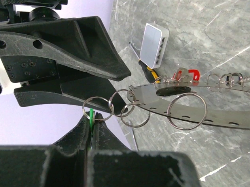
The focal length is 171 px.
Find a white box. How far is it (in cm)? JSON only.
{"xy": [154, 45], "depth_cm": 42.7}
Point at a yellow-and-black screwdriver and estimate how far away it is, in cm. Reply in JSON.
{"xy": [148, 72], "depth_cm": 47.1}
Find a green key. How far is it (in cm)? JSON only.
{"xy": [91, 115], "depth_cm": 12.6}
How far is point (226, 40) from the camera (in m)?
0.286
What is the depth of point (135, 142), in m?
0.681
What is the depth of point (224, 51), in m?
0.293
